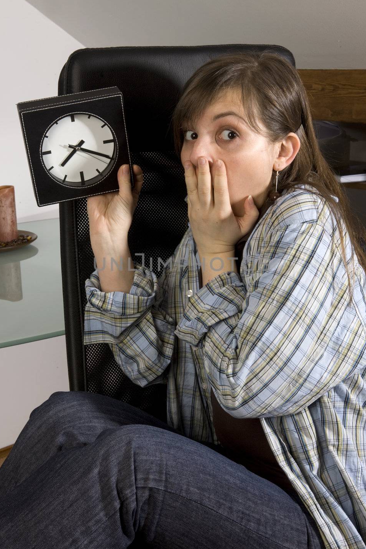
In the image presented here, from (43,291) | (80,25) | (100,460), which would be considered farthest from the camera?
(80,25)

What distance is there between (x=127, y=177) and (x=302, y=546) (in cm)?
63

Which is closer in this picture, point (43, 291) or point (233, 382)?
point (233, 382)

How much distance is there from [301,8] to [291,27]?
0.11 meters

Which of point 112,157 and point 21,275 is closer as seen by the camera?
point 112,157

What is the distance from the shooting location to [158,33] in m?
1.75

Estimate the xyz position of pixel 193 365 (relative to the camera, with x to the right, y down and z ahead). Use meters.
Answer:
(0.02, 0.16, 1.10)

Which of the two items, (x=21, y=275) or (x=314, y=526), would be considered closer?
(x=314, y=526)

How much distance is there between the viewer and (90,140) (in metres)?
0.99

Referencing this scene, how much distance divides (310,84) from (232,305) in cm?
100

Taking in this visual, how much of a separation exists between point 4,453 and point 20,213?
84cm

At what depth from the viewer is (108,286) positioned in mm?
1066

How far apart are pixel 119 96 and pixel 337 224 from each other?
40cm

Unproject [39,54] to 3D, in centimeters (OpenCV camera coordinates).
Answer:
(-46, -70, 192)

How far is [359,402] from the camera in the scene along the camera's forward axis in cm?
94

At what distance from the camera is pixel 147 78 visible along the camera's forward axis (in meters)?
1.05

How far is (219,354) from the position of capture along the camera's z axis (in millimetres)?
894

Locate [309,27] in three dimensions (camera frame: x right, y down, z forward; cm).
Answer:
(31, -60, 146)

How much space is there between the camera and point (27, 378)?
7.10ft

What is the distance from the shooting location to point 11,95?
6.25ft

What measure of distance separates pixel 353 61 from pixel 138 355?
0.97 meters

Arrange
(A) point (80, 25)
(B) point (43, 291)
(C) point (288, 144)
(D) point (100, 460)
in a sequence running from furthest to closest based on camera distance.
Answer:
(A) point (80, 25), (B) point (43, 291), (C) point (288, 144), (D) point (100, 460)

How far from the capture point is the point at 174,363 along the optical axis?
1.13 m
